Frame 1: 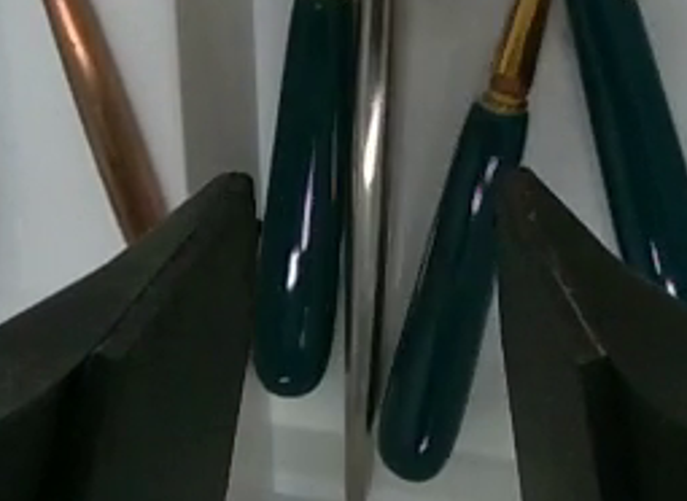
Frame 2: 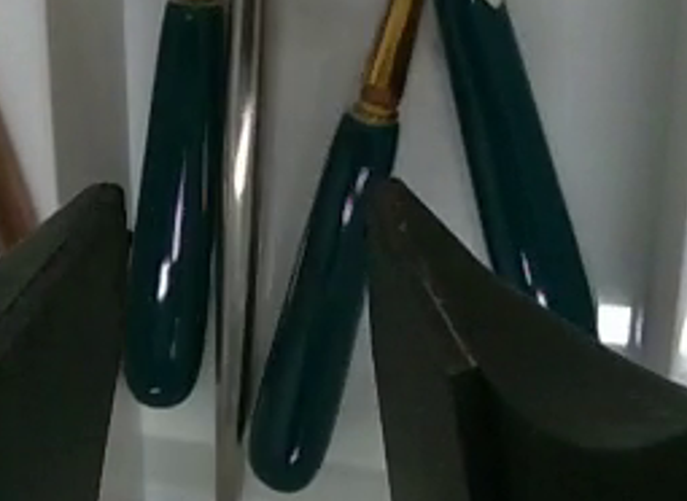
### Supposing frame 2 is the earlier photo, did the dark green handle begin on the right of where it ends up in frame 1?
No

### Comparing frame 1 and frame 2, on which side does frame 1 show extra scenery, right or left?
Left

